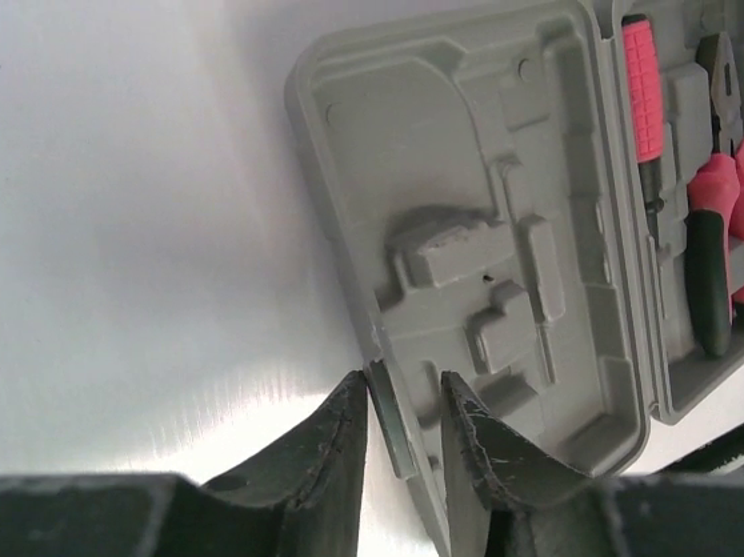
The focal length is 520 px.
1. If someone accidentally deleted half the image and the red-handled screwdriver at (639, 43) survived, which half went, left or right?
Left.
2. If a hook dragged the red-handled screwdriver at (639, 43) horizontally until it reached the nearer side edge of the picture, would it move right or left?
Right.
